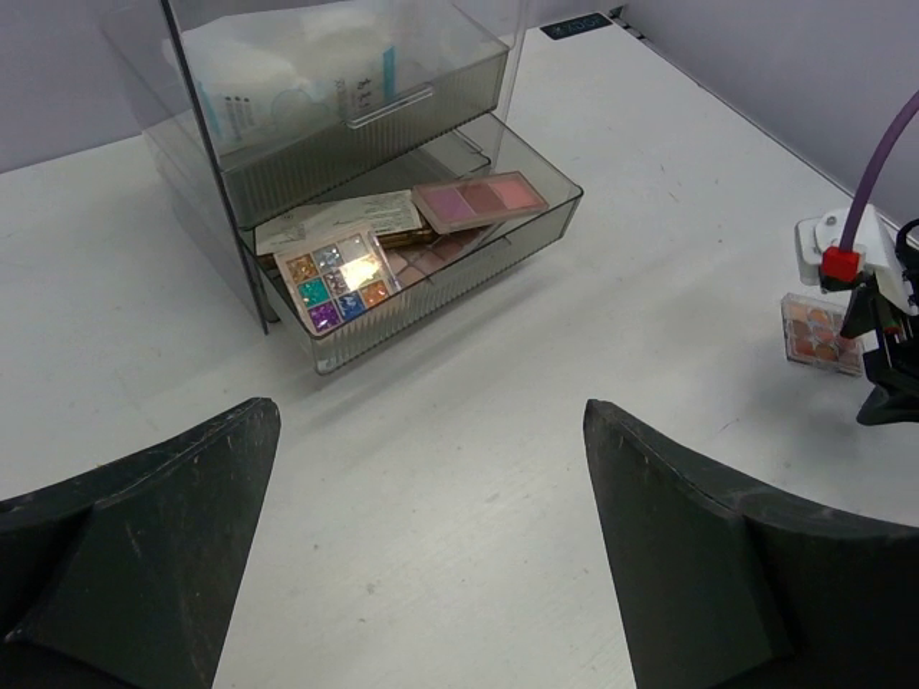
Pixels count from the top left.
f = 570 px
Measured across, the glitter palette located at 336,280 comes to 2.8 inches.
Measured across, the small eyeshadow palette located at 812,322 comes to 2.7 inches.
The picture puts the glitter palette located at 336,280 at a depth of 15.5 inches.
